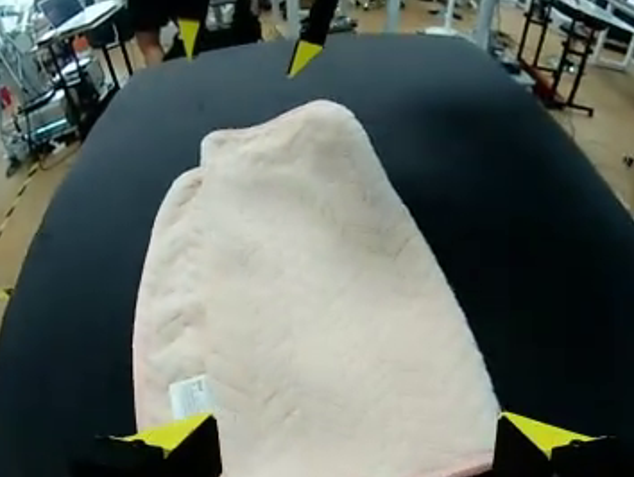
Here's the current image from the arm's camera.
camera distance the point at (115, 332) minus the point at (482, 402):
93mm
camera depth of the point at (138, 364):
233mm
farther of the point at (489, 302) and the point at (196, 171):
the point at (196, 171)
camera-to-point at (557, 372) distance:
216mm
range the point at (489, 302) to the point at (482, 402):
105mm
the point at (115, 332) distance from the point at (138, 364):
49mm
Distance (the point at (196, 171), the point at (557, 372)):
369mm
